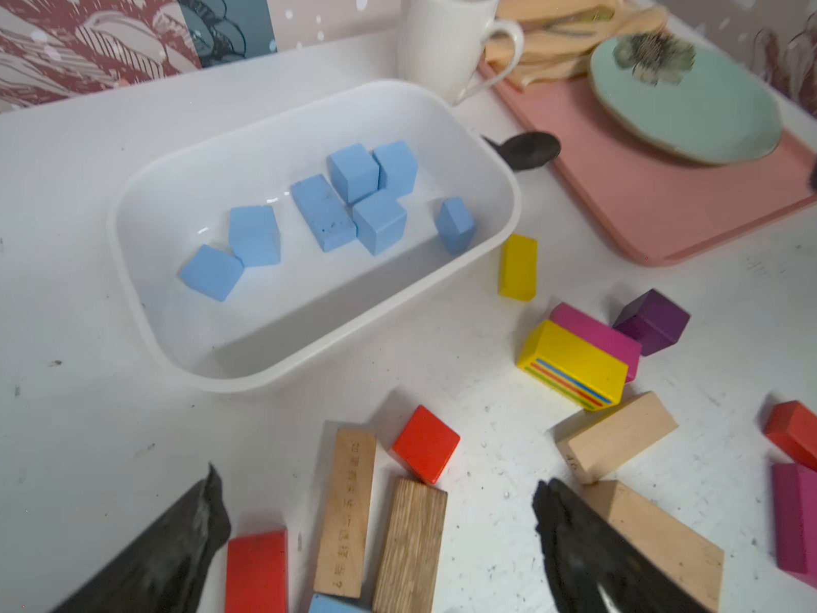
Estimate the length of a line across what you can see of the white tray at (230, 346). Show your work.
Physical span ≈ 24.6 cm
Opposite edges: (135, 319), (459, 123)
Apparent span = sqrt((459 - 135)^2 + (319 - 123)^2) = 379 px
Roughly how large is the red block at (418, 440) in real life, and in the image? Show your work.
Physical span ≈ 2.9 cm
Opposite edges: (403, 430), (447, 461)
Apparent span = sqrt((447 - 403)^2 + (461 - 430)^2) = 54 px
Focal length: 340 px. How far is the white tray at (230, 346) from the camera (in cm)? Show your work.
Depth = focal length * physical span / apparent span = 340 * 24.6 / 379 = 22.1 cm
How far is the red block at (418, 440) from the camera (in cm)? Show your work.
Depth = focal length * physical span / apparent span = 340 * 2.9 / 54 = 18.3 cm
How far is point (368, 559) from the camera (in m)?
0.193
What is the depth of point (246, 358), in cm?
23.5
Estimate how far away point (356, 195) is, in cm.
29.0
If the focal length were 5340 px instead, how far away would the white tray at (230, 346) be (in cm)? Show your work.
Depth = focal length * physical span / apparent span = 5340 * 24.6 / 379 = 346.6 cm
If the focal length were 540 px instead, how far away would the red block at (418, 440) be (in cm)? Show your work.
Depth = focal length * physical span / apparent span = 540 * 2.9 / 54 = 29.0 cm
